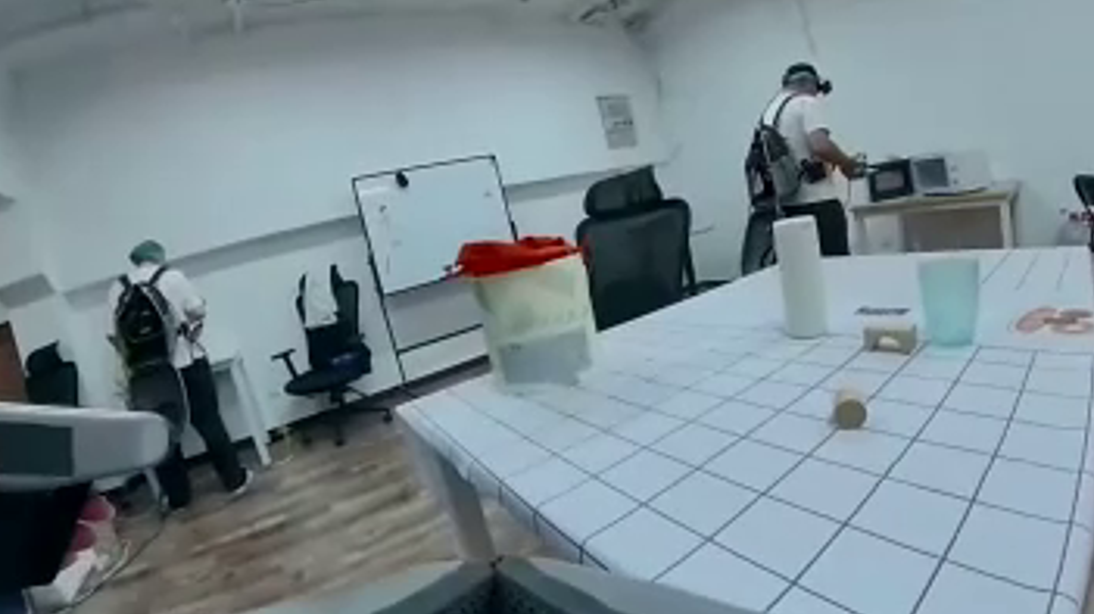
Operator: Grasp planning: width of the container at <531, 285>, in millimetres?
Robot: 150 mm
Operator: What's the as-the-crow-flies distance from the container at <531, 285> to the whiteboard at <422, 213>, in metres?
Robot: 3.038 m
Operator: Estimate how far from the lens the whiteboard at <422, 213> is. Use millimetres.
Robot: 3517 mm
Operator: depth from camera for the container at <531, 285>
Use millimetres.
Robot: 657 mm
